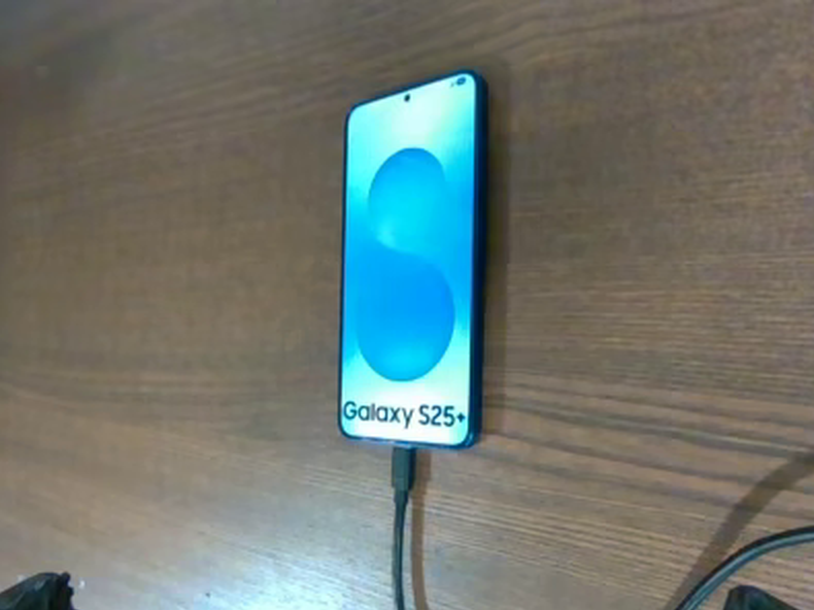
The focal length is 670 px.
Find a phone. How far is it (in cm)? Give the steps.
Location: (415, 130)
Edges: (409, 443), (417, 84)
Span in pixels = sqrt((417 - 409)^2 + (443 - 84)^2) = 359 px
Physical span: about 15.8 cm
Distance = focal length * physical span / span in pixels = 670 * 15.8 / 359 = 29.5 cm
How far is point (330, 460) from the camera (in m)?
0.33
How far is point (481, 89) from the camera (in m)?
0.28
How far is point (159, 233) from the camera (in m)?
0.42
